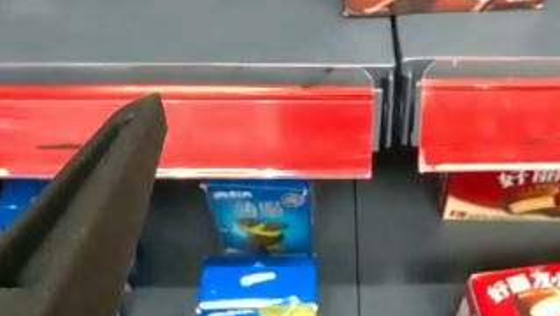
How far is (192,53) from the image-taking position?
0.823 feet

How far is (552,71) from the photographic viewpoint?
0.760ft

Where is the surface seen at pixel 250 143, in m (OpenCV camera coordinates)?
(-0.012, -0.007, 0.254)

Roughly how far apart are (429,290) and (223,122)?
452 millimetres

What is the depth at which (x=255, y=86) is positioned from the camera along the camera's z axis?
243mm

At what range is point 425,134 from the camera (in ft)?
0.800

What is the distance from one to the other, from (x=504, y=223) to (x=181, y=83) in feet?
1.715

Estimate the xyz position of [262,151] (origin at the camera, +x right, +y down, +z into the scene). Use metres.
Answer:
(-0.007, -0.003, 0.255)

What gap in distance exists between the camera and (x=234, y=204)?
0.594 metres

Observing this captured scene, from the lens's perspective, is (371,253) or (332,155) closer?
(332,155)

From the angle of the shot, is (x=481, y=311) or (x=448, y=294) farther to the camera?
(x=448, y=294)

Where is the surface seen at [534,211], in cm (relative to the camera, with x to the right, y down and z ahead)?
(30.1, 6.4, 64.5)

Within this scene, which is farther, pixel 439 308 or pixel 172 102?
pixel 439 308

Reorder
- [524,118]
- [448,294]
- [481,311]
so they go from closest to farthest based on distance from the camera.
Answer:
[524,118] → [481,311] → [448,294]

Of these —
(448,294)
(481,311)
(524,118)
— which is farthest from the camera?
(448,294)

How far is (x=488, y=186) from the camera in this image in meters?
0.627

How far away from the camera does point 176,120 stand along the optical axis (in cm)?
25.1

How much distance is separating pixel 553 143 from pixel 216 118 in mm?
149

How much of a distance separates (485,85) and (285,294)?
1.025 ft

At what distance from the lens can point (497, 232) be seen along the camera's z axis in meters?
0.649

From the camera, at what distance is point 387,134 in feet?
0.821

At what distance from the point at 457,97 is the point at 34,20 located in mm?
194

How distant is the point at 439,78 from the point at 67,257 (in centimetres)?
18.4
